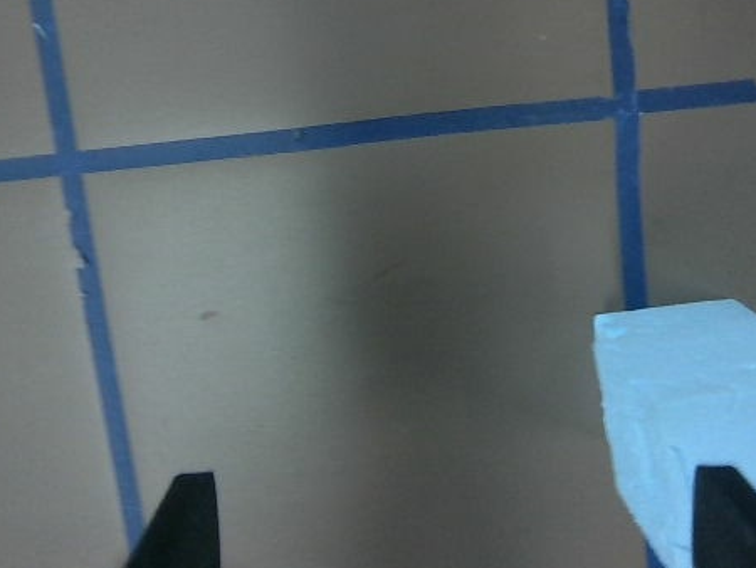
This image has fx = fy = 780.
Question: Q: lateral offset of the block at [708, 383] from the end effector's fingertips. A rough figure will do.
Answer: 3 in to the right

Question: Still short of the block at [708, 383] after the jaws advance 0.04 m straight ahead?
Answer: Yep

